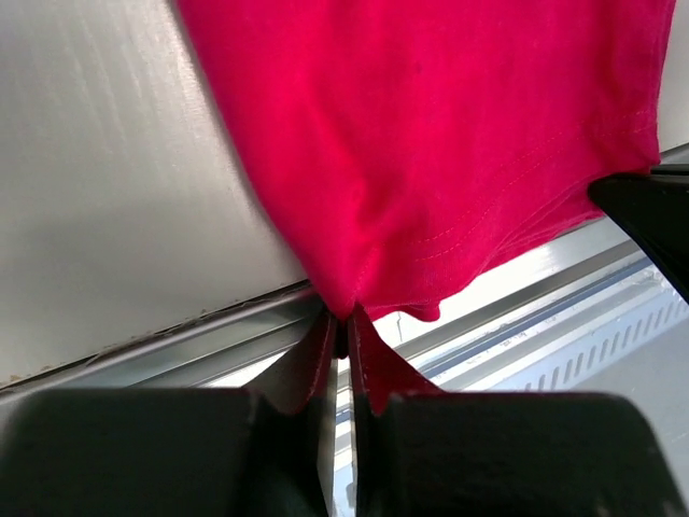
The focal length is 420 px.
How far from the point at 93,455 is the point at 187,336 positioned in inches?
4.10

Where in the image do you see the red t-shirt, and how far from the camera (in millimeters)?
(431, 141), 138 millimeters

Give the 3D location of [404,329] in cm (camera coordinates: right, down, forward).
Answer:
(2.6, 2.6, 16.7)

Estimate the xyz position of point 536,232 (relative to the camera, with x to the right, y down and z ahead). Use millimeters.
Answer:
(84, -14, 176)

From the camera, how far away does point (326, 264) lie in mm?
132

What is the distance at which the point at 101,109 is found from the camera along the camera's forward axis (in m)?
0.098

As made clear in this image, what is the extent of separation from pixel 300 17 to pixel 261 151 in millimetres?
36

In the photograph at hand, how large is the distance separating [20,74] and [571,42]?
170 mm

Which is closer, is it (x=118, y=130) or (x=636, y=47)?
(x=118, y=130)

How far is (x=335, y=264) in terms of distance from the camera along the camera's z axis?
0.438 feet

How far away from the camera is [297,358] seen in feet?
0.308

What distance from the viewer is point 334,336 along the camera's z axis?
0.115 meters

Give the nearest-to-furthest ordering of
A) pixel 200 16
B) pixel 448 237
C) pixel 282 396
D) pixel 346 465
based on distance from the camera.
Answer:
pixel 282 396, pixel 200 16, pixel 448 237, pixel 346 465

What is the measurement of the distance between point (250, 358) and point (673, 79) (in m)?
0.221

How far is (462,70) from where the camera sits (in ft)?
0.449

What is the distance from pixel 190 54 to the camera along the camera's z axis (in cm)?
10.2

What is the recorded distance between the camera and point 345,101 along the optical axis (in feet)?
0.402

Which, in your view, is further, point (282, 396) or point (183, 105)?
point (183, 105)
